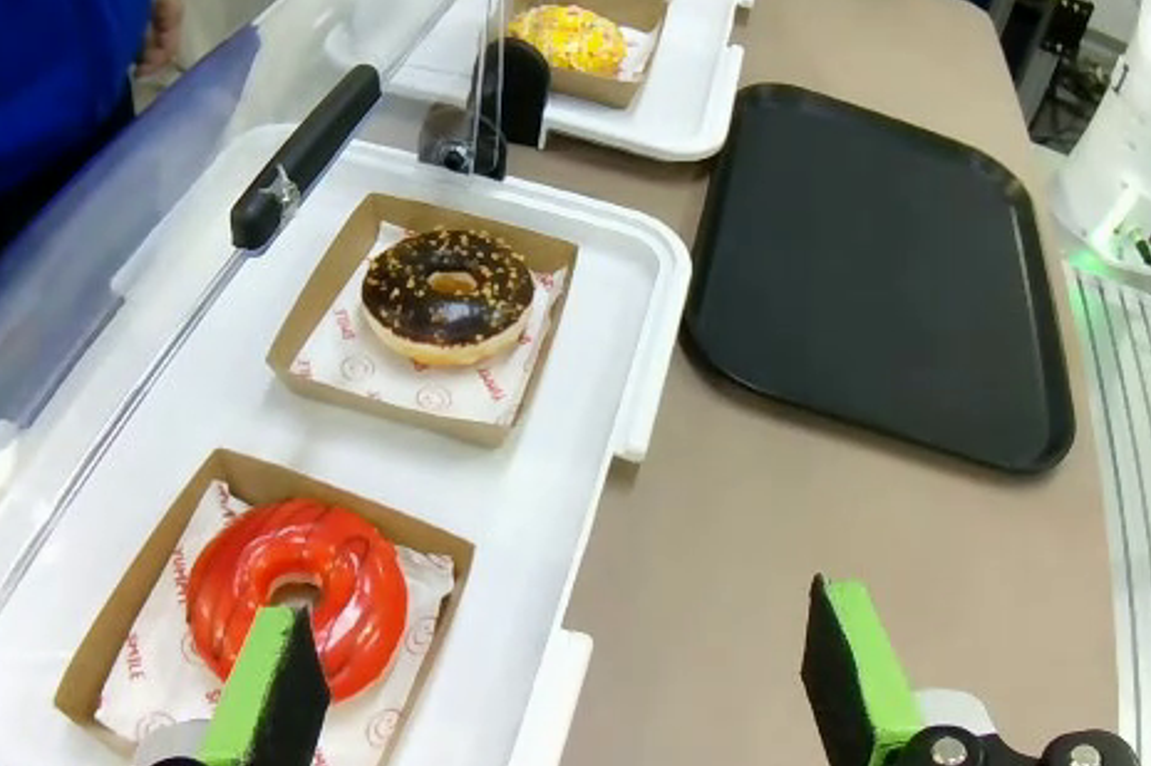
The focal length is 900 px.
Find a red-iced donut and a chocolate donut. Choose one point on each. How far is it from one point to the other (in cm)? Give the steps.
Red-iced donut: at (308, 541), depth ≈ 36.4 cm
Chocolate donut: at (447, 298), depth ≈ 48.4 cm
Difference in the image plane ≈ 11.9 cm
Depth difference = 48.4 − 36.4 = 12.0 cm
Total distance = √(difference in the image plane² + depth difference²) = √(11.9² + 12.0²) = 16.9 cm
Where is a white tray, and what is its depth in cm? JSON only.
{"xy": [524, 497], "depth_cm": 43.4}
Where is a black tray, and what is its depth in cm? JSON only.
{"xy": [871, 286], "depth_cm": 56.4}
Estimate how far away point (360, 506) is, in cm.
39.0
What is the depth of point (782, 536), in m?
0.433
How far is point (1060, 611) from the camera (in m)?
0.410
